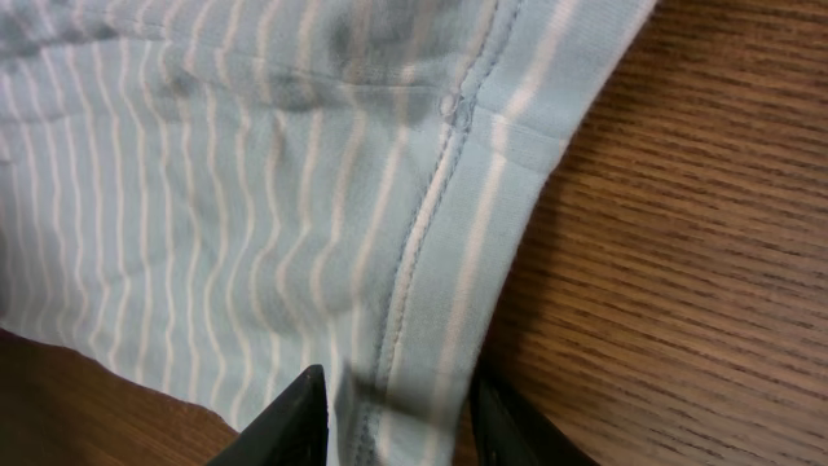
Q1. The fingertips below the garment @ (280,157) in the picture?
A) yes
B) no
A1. A) yes

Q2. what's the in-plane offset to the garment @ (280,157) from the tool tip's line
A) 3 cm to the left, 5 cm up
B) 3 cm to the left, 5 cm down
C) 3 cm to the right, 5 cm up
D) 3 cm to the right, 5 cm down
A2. A) 3 cm to the left, 5 cm up

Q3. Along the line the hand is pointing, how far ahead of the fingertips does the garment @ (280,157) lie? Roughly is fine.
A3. 3 cm.

